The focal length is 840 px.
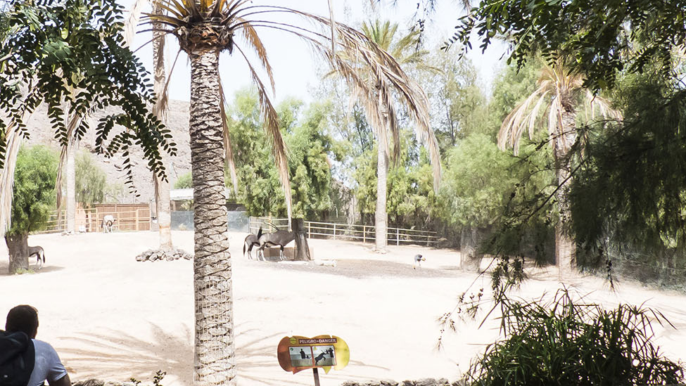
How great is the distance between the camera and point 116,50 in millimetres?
4314

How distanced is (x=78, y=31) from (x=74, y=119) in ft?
1.70

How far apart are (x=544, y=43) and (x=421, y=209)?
33.6m

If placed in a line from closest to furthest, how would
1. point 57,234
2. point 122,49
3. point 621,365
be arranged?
point 122,49, point 621,365, point 57,234

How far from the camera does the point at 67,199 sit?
35622 mm

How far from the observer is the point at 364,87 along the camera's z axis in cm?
1242

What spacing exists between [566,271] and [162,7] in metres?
14.2

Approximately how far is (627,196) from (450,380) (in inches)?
252

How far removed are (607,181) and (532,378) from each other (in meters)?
1.82

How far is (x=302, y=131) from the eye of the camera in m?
37.7

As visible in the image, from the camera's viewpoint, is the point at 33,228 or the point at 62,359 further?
the point at 33,228

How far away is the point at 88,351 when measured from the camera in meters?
13.1

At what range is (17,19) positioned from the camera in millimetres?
4229

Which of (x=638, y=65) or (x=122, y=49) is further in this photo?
(x=638, y=65)

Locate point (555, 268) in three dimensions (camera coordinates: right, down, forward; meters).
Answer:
(7.07, 2.59, 29.47)

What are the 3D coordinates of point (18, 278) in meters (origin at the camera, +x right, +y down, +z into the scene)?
(-9.07, 2.38, 22.39)

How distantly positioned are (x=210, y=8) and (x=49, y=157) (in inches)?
828

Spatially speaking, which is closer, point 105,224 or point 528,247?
point 528,247

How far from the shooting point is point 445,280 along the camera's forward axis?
926 inches

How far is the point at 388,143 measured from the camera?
12.8 meters

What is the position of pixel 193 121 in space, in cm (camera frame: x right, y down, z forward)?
(-199, -96, 1106)

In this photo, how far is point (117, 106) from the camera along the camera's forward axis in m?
5.02

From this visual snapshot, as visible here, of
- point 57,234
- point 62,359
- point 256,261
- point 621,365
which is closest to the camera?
point 621,365
